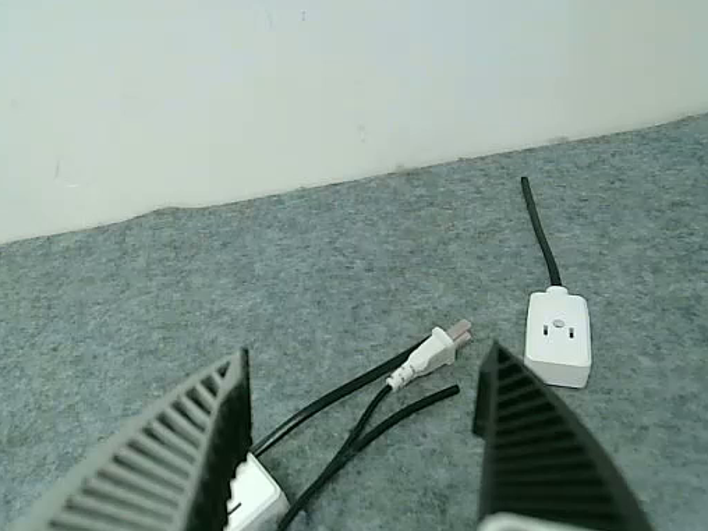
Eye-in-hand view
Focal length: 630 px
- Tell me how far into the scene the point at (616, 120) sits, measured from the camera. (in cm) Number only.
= 49
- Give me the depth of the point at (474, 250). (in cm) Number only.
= 41
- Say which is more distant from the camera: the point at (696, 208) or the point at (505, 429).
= point at (696, 208)
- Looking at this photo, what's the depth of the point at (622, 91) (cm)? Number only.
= 48
